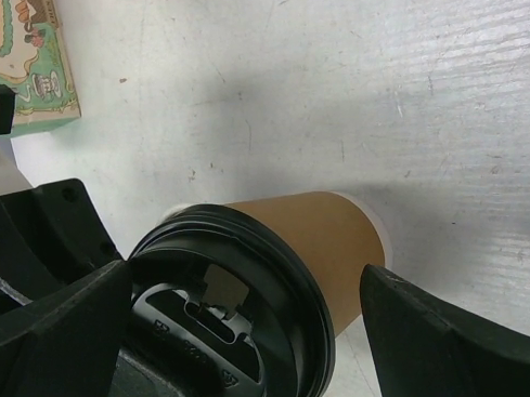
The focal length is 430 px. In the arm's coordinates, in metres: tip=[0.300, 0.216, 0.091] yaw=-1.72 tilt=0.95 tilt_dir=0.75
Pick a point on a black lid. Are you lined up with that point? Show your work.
Black lid: at (229, 302)
Where the gripper would land if it went straight down: (244, 273)
Offset right in the image ≈ 0.007 m (measured parallel to the ground, though from here the point appears left of the landing spot)
Offset up in the image ≈ -0.004 m
Image right, in the arm's axes = (cos(yaw), sin(yaw)) = (cos(-1.72), sin(-1.72)) = (-0.149, -0.989)
Image up, in the arm's axes = (-sin(yaw), cos(yaw)) = (0.989, -0.149)
Move = offset right × image right + offset up × image up = 0.007 × (-0.149, -0.989) + (-0.004) × (0.989, -0.149) = (-0.005, -0.006) m
Target = tip + move = (0.300, 0.216) + (-0.005, -0.006) = (0.295, 0.210) m
Length of the move = √((-0.005)² + (-0.006)²) = 0.008 m
Lined up (within 0.02 m)? 0.008 < 0.02, so yes
